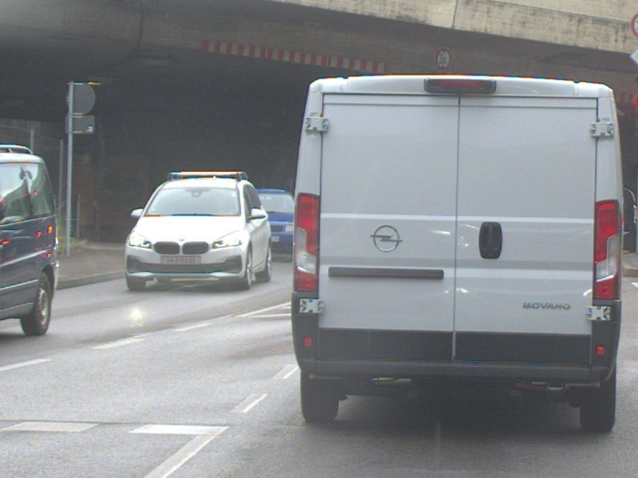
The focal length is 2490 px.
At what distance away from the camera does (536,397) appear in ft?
51.8

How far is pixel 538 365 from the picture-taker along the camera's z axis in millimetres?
14963

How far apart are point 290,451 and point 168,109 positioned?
209 feet

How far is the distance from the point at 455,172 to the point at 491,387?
1.30m

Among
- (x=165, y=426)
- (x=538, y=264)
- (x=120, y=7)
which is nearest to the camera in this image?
(x=538, y=264)

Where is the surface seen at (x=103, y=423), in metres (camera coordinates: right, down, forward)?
(-1.40, 1.19, 16.13)

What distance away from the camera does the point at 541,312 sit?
14.9 meters

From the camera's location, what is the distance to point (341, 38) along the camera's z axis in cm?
5868

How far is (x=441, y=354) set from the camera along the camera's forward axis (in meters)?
15.0

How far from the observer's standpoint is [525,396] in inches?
589

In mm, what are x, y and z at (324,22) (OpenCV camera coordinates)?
(134, -5006, 57819)

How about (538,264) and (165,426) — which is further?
(165,426)

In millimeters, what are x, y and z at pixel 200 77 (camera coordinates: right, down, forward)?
(-3120, -4223, 65445)

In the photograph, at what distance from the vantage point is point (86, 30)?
5341 cm

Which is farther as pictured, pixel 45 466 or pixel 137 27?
pixel 137 27

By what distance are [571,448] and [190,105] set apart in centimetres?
6093

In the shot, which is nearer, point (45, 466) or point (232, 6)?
point (45, 466)

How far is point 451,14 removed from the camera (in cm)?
5755

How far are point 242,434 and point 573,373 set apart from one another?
2.13 meters

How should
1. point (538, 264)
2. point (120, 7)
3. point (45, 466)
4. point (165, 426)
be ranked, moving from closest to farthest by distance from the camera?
point (45, 466), point (538, 264), point (165, 426), point (120, 7)

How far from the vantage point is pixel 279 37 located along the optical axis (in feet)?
188

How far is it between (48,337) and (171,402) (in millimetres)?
6861

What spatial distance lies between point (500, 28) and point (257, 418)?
146 ft
